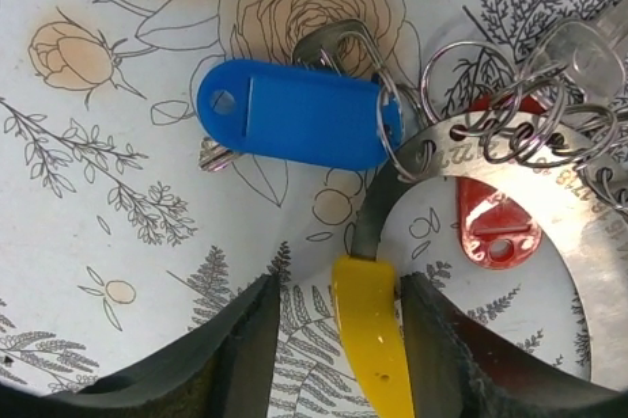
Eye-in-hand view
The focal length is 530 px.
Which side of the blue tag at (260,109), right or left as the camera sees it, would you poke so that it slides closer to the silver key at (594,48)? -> Left.
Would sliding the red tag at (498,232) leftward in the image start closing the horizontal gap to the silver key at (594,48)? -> No.
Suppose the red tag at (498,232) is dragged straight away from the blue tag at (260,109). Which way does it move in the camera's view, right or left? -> Right.
